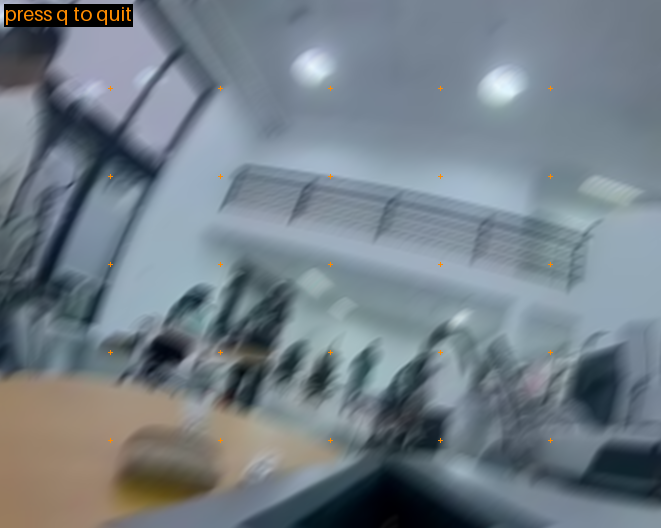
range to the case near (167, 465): 0.43 m
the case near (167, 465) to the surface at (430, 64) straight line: 5.36 m
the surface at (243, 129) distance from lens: 5.72 m
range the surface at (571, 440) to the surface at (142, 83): 5.65 m
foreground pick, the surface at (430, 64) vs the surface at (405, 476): The surface at (405, 476)
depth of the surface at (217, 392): 2.33 m
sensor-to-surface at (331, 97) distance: 5.44 m
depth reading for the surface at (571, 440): 0.13 m
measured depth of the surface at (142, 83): 4.12 m
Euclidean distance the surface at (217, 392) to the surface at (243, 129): 4.90 m
